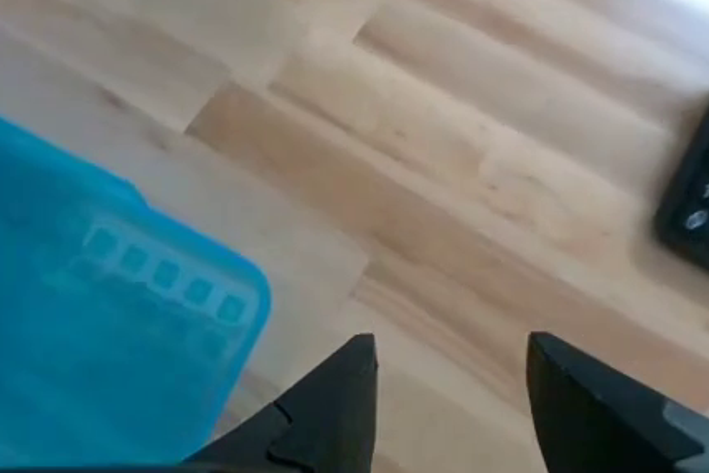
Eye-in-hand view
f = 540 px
Distance between end-effector fingertips and the blue lid? No need to be exact. Write numbers in words.
=> Two hundred sixteen millimetres
